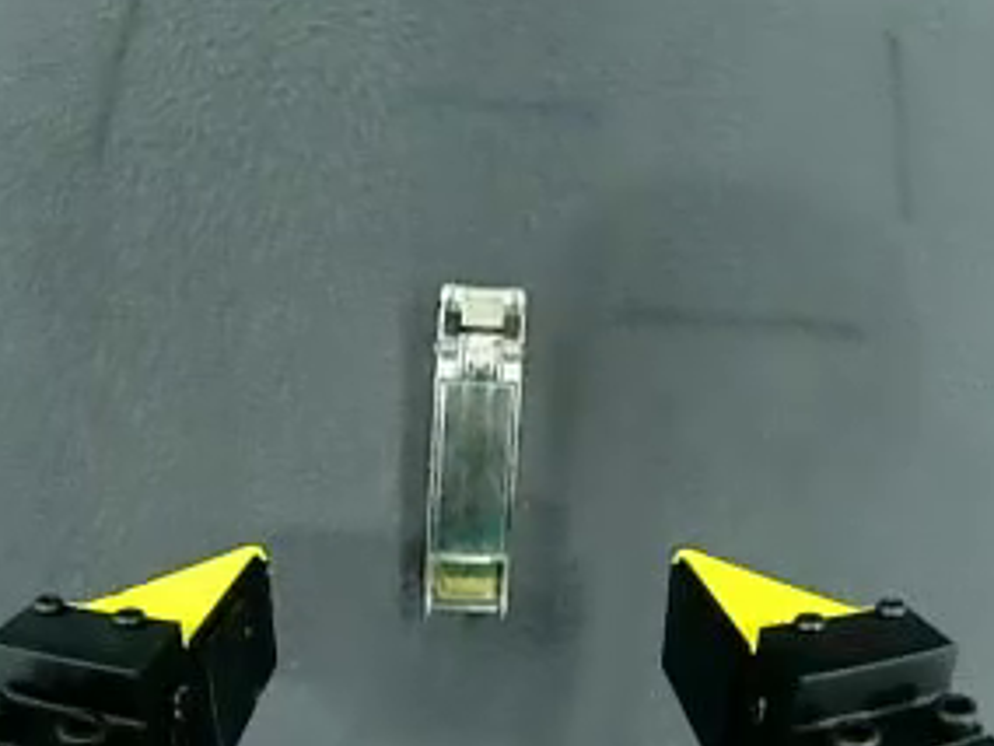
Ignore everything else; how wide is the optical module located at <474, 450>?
0.016 m
